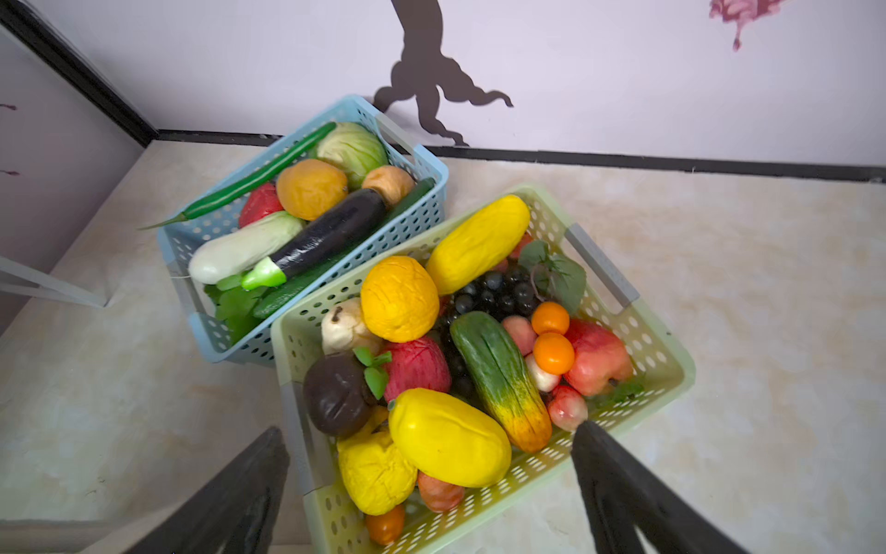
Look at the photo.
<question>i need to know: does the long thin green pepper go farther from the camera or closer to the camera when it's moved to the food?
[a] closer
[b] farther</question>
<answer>a</answer>
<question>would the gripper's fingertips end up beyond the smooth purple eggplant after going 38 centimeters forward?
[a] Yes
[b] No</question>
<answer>a</answer>
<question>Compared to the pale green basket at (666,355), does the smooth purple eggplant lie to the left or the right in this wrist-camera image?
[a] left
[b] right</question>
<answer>a</answer>
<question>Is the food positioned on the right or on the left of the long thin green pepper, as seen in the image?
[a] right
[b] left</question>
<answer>a</answer>
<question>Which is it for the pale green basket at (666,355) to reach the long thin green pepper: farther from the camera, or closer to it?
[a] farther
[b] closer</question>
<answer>a</answer>
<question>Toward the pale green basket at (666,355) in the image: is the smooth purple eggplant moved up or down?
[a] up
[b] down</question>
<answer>b</answer>
